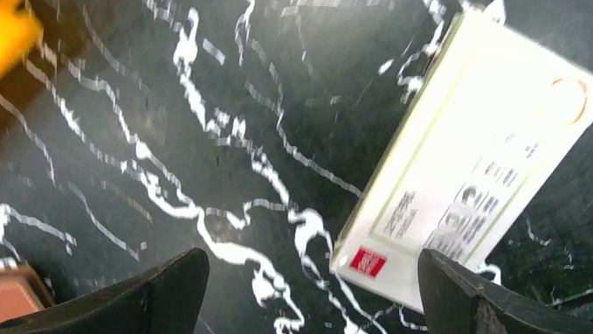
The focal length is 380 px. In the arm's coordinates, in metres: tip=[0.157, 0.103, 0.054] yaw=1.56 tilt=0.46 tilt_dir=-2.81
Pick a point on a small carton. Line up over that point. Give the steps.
Small carton: pixel (507, 104)
Where the gripper would land: (327, 209)
Offset right in the picture ≈ 0.066 m
Offset up in the picture ≈ 0.058 m
Picture right, in the arm's axes = (cos(yaw), sin(yaw)) = (cos(1.56), sin(1.56)) = (0.011, 1.000)
Picture up, in the arm's axes = (-sin(yaw), cos(yaw)) = (-1.000, 0.011)
Move = offset right × picture right + offset up × picture up = 0.066 × (0.011, 1.000) + 0.058 × (-1.000, 0.011) = (-0.057, 0.067) m
Goal = tip + move = (0.157, 0.103) + (-0.057, 0.067) = (0.100, 0.170) m
Length of the move = √((-0.057)² + 0.067²) = 0.088 m
Lined up before moving (within 0.02 m)? 0.088 ≥ 0.02, so no
